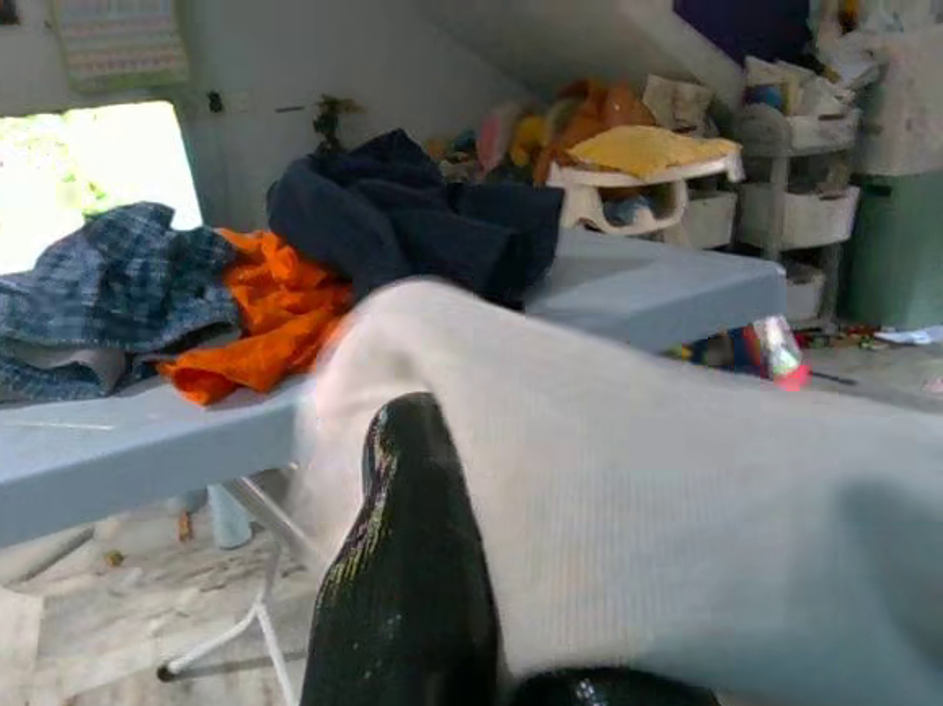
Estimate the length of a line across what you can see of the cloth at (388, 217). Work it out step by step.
True span ≈ 22.1 cm
Endpoints: (282, 178), (542, 275)
Apparent span = √((542 - 282)² + (275 - 178)²) = 278 px
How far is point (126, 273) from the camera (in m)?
0.472
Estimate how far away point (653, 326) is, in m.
0.518
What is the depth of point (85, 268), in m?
0.465
